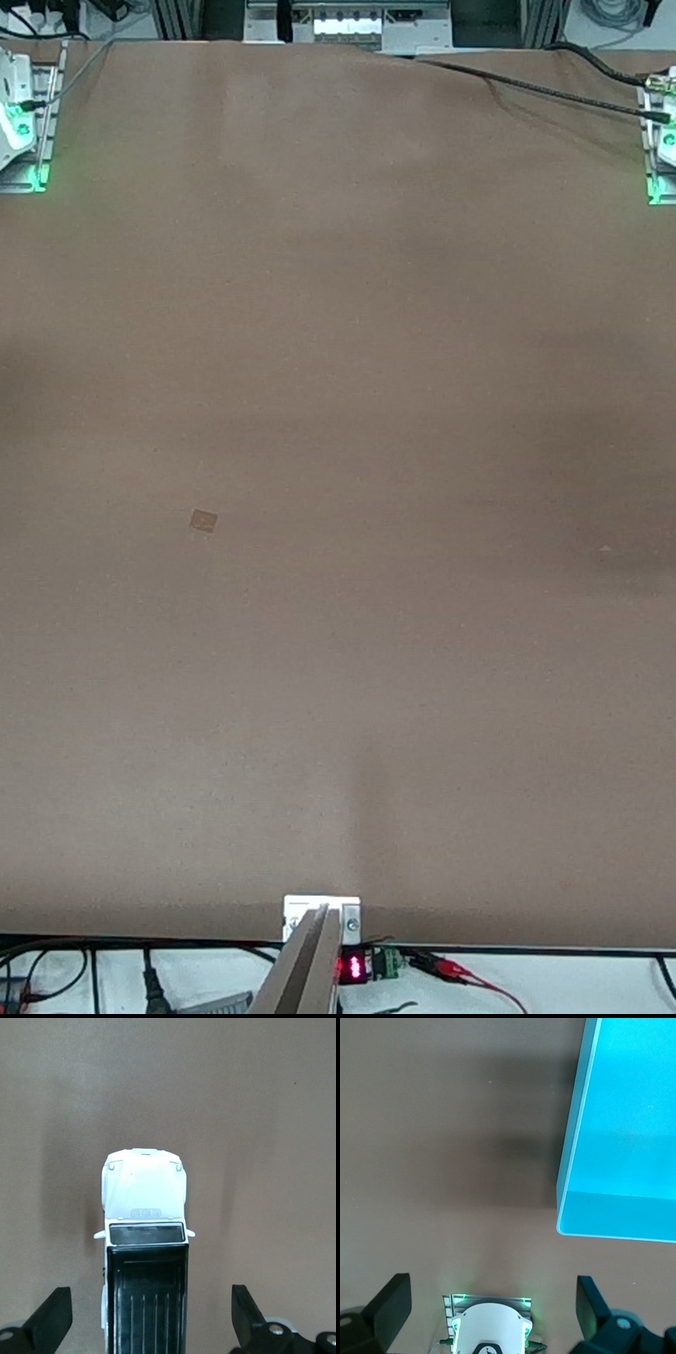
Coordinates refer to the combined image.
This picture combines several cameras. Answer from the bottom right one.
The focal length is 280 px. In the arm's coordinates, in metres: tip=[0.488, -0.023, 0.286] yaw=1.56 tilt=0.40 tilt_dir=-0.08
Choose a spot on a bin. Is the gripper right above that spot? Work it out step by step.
Bin: pixel (572, 1149)
Where the gripper would land: (510, 1124)
Offset right in the image ≈ 0.074 m
Offset up in the image ≈ 0.001 m
Image right, in the arm's axes = (cos(yaw), sin(yaw)) = (cos(1.56), sin(1.56)) = (0.011, 1.000)
Image up, in the arm's axes = (-sin(yaw), cos(yaw)) = (-1.000, 0.011)
Move = offset right × image right + offset up × image up = 0.074 × (0.011, 1.000) + 0.001 × (-1.000, 0.011) = (0.000, 0.074) m
Target = tip + move = (0.488, -0.023) + (0.000, 0.074) = (0.488, 0.051) m
Distance to move = √(0.000² + 0.074²) = 0.074 m
Lined up (within 0.02 m)? 0.074 ≥ 0.02, so no
